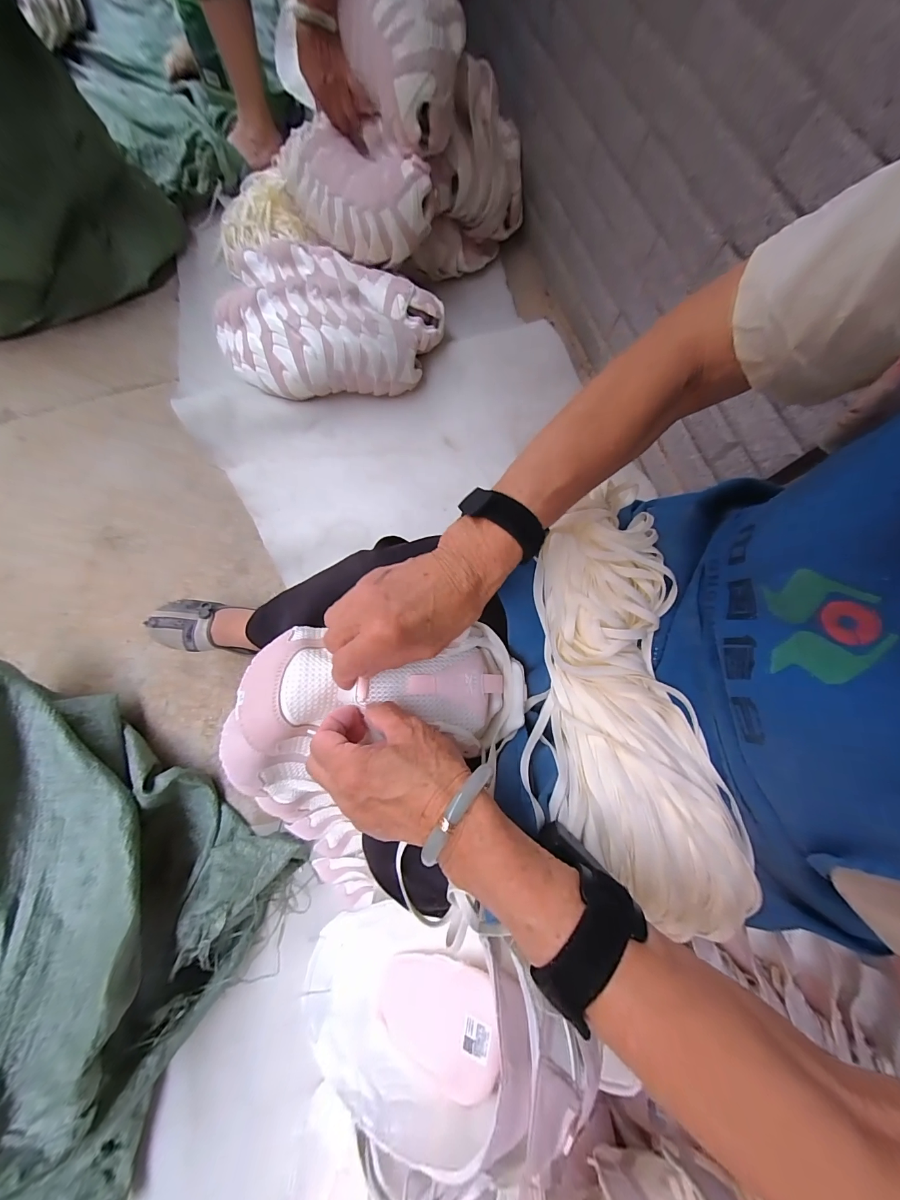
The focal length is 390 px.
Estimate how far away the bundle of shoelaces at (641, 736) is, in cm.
31.8
